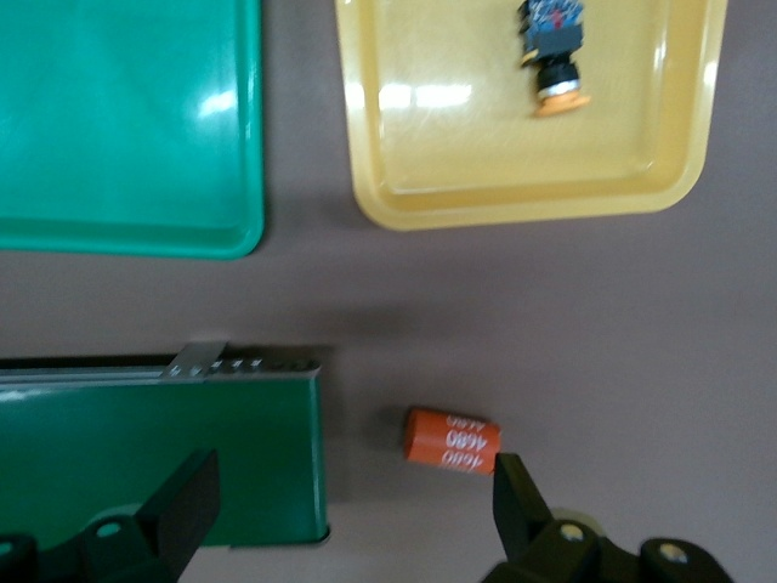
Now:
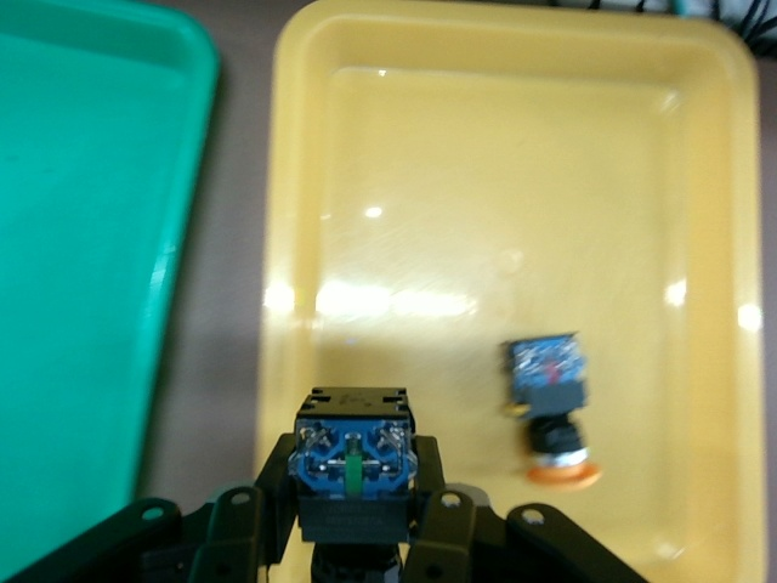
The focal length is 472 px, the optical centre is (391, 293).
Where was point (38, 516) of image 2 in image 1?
[201, 172]
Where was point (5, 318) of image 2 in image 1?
[137, 27]
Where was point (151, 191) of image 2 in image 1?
out of view
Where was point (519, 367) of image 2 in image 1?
[530, 19]
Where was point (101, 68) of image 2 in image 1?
out of view
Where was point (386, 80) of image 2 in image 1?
out of view
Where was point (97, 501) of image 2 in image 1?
[237, 158]
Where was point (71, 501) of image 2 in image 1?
[219, 160]
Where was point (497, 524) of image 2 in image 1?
on the gripper
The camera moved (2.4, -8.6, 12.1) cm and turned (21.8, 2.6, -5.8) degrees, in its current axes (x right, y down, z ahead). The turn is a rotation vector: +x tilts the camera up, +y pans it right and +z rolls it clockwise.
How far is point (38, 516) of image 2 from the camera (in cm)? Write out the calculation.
In image 1: (201, 172)
Lens distortion: small
Corrected for the turn = (201, 172) rotated by (-21.8, -2.6, 5.8) degrees = (186, 334)
Shift in y = 334 - 516 = -182 px
Pixels from centre = 334 - 293 = 41 px
Depth = (focal length * move down - pixels from centre * move ahead) / shift = (472 * (-8.6) - 41 * 12.1) / (-182) = (-4059.2 - 496.1) / (-182) = -4555.3 / (-182) = 25.0 cm
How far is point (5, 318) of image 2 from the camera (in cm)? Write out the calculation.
In image 1: (137, 27)
Lens distortion: small
Corrected for the turn = (137, 27) rotated by (-21.8, -2.6, 5.8) degrees = (161, 205)
Shift in x = 161 - 5 = 156 px
Pixels from centre = 161 - 391 = -230 px
Depth = (focal length * move right - pixels from centre * move ahead) / shift = (472 * 2.4 - (-230) * 12.1) / 156 = (1132.8 - (-2783)) / 156 = 3915.8 / 156 = 25.1 cm
